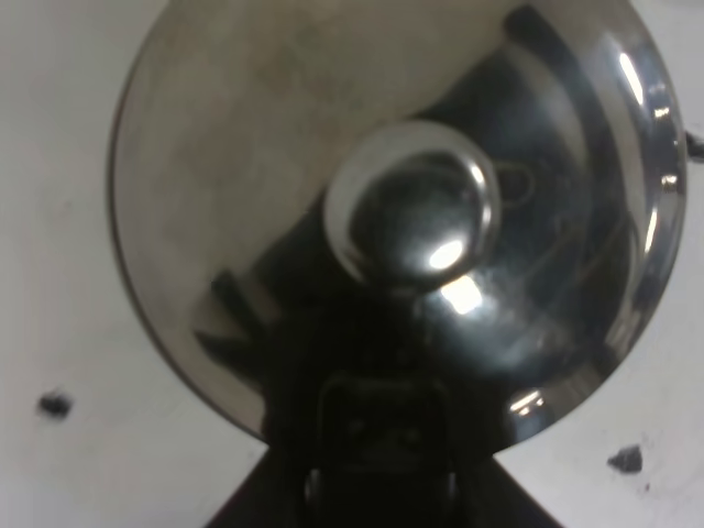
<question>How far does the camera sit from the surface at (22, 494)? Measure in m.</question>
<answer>0.232 metres</answer>
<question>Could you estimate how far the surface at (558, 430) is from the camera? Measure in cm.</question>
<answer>23.8 centimetres</answer>
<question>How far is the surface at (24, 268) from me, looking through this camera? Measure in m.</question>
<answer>0.229 metres</answer>
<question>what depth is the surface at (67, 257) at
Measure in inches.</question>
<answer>9.0 inches</answer>
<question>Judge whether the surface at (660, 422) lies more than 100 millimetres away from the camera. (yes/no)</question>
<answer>yes</answer>
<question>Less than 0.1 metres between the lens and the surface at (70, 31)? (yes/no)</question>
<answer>no</answer>
